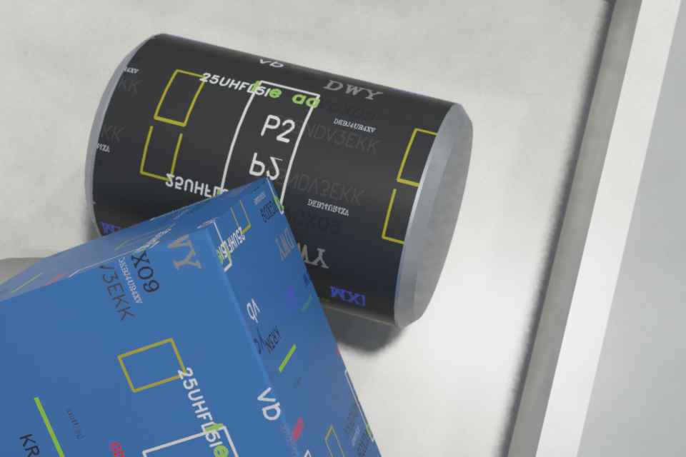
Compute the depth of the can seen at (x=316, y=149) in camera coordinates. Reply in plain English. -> 35.1 cm or so.
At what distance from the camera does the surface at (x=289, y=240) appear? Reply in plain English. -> I'd say 34.6 cm.
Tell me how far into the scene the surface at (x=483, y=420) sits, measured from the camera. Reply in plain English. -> I'd say 43.1 cm.
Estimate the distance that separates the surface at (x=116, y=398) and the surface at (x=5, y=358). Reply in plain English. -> Straight line: 3.1 cm.
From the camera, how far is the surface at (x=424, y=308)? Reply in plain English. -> The camera is 38.6 cm from the surface at (x=424, y=308).
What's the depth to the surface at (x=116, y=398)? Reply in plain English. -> Approximately 29.9 cm.
